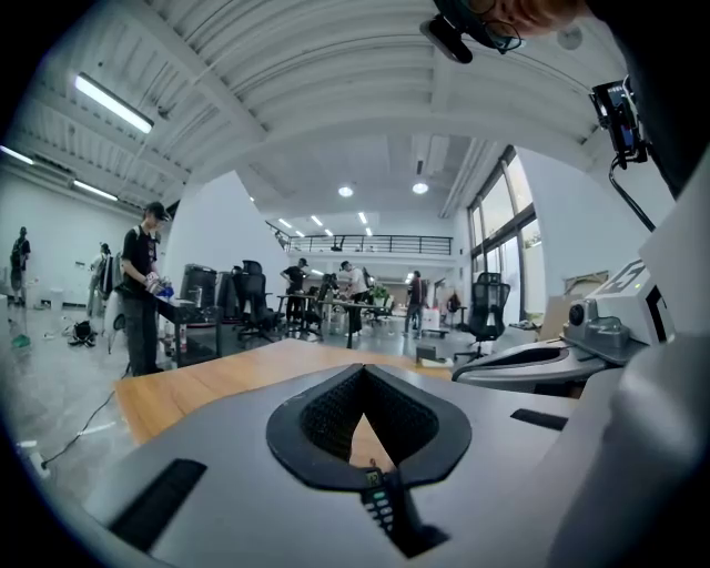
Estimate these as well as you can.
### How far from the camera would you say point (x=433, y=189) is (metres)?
5.493 m

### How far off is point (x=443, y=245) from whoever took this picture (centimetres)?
618.4 cm

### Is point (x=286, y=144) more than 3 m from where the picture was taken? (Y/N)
N

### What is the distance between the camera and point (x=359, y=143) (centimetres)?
397.1 cm

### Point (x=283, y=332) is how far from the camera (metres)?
2.899 m

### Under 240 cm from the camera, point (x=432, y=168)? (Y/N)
N

